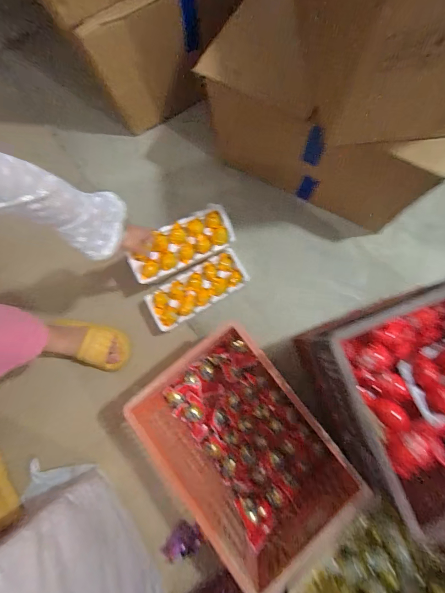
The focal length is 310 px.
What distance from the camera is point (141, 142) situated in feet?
3.693

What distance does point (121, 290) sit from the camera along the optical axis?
104.8 centimetres

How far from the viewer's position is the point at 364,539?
2.432ft

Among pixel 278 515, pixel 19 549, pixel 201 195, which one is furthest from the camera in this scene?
pixel 201 195

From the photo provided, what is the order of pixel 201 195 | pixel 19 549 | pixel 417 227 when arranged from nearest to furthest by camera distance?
pixel 19 549
pixel 417 227
pixel 201 195

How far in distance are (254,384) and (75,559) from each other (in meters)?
0.490

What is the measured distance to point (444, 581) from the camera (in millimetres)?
740

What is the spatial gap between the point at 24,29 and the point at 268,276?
1.174 metres

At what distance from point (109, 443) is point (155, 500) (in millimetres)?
198

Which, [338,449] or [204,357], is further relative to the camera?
[204,357]

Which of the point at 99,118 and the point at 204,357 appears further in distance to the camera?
the point at 99,118

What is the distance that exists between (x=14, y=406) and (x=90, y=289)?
35.9 centimetres

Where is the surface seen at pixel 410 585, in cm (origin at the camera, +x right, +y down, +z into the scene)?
(46.0, 67.8, 75.6)

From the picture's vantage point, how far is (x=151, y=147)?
3.690 ft

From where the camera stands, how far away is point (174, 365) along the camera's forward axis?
739 millimetres

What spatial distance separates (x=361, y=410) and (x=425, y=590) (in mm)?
646

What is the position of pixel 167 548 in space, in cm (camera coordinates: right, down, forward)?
(-12.1, 62.9, 90.6)

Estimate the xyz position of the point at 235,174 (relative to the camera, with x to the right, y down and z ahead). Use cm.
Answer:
(6.0, -44.5, 106.1)

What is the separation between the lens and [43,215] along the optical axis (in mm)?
460

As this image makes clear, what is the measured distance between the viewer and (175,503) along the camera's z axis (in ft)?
3.066

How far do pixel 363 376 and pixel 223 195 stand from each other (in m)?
0.775

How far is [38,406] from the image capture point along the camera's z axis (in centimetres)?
98.5

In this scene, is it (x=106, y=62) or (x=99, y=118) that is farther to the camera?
(x=99, y=118)
